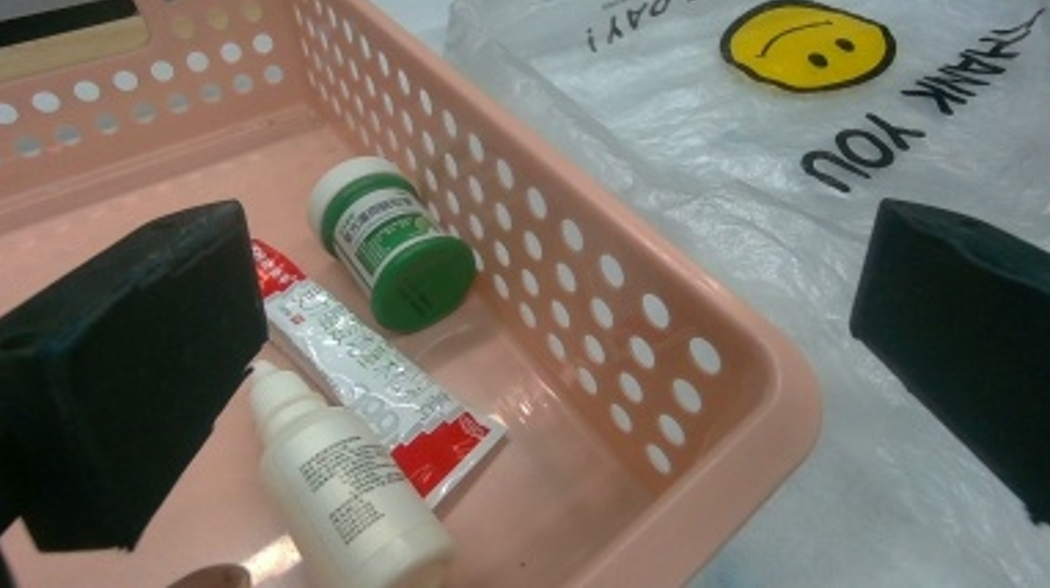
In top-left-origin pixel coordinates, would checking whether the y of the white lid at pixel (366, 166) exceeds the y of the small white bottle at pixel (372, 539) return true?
no
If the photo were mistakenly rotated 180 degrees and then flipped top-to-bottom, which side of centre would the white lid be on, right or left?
right
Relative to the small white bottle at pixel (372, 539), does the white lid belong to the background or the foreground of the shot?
the background
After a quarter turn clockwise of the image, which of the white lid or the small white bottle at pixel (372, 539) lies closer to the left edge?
the small white bottle
